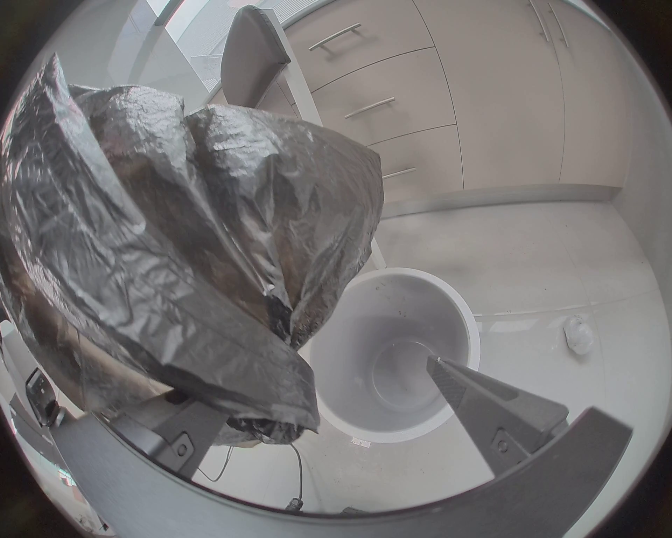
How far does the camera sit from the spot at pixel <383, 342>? 40.9 cm.
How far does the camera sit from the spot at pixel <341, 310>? 30.1 cm.
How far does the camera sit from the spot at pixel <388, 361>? 40.0 cm.
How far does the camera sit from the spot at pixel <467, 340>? 16.7 cm.
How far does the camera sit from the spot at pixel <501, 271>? 39.6 cm.
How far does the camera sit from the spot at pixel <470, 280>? 43.1 cm.
